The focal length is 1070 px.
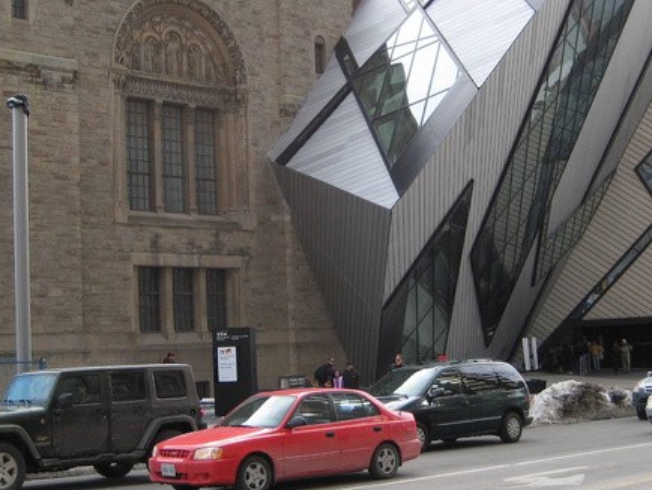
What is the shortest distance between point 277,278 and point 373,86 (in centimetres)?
706

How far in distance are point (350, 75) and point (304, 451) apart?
23779 mm

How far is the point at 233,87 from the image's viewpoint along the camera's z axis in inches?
1394

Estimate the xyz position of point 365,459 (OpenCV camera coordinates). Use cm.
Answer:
(55, 296, 1477)

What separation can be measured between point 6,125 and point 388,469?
712 inches

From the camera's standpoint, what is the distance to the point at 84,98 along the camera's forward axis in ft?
102

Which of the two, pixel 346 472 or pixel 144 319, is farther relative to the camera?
pixel 144 319

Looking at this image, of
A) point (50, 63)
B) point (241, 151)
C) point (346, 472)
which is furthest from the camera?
point (241, 151)

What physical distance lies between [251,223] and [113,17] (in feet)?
25.8

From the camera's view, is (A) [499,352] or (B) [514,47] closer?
(B) [514,47]

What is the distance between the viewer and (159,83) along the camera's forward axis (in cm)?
3380

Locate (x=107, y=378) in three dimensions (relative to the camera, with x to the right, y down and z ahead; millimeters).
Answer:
(-3274, 1991, 15946)

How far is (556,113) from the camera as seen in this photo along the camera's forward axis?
116ft

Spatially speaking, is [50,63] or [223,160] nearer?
[50,63]

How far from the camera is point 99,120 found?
3152cm

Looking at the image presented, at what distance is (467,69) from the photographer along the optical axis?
31.2m

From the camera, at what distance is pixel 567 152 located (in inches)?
1470

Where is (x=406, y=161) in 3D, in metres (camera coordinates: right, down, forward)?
(2.32, -2.41, 30.97)

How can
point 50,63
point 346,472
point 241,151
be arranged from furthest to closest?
point 241,151 > point 50,63 > point 346,472

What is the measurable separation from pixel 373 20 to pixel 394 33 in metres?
2.41

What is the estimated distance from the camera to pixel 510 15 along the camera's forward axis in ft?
105

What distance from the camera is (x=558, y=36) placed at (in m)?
33.6

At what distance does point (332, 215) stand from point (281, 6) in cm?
817
